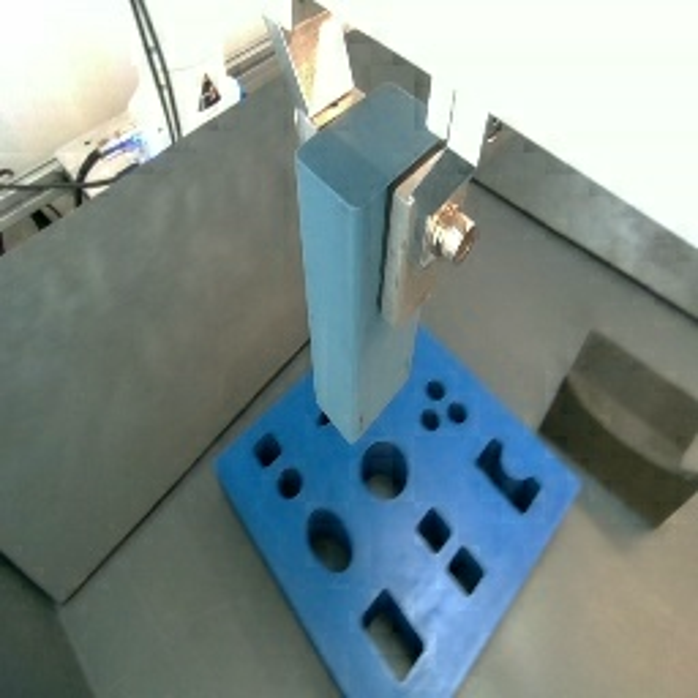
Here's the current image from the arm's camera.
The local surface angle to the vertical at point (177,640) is 90°.
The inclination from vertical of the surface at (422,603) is 89°.
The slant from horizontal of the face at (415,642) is 86°.
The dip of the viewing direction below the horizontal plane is 50°.
